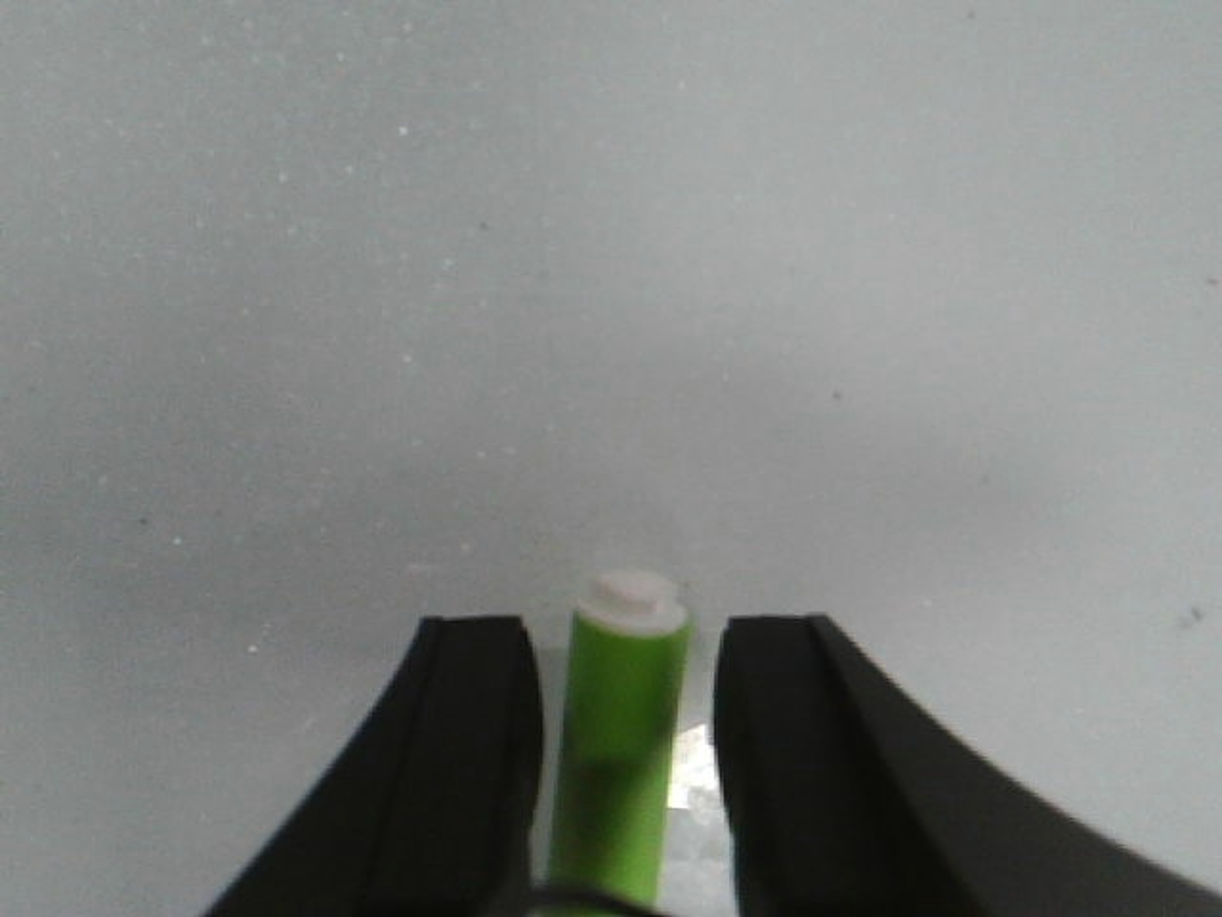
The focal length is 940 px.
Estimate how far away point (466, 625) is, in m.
0.11
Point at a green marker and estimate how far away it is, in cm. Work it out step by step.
Location: (631, 625)
Opposite edges: (564, 728), (670, 741)
Apparent size = √((670 - 564)² + (741 - 728)²) = 107 px
Physical size ≈ 1.4 cm
Depth = focal length · physical size / apparent size = 940 · 1.4 / 107 = 12.3 cm
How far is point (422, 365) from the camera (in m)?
0.13
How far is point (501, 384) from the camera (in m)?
0.13
